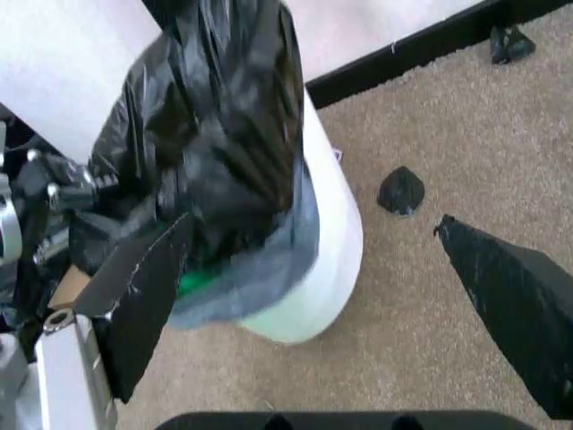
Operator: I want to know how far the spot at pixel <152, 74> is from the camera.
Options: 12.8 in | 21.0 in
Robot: 12.8 in
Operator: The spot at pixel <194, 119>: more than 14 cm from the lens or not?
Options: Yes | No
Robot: Yes
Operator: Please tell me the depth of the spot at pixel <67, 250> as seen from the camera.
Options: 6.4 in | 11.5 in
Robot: 11.5 in
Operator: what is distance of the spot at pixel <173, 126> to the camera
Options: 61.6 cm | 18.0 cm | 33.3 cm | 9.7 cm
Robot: 33.3 cm
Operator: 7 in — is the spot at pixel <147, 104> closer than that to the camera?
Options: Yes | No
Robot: No
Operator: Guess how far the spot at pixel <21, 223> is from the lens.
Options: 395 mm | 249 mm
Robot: 249 mm
